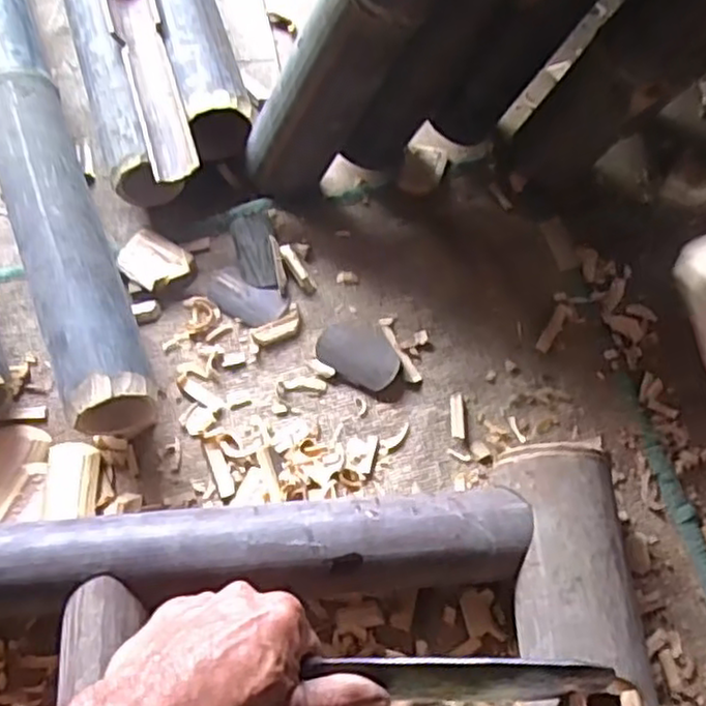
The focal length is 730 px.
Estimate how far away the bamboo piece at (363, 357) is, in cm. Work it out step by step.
Edges: (327, 327), (393, 382)
True size ≈ 6.7 cm
Size in pixels = √((393 − 327)² + (382 − 327)²) = 86 px
Depth = focal length × true size ÷ size in pixels = 730 × 6.7 ÷ 86 = 56.9 cm
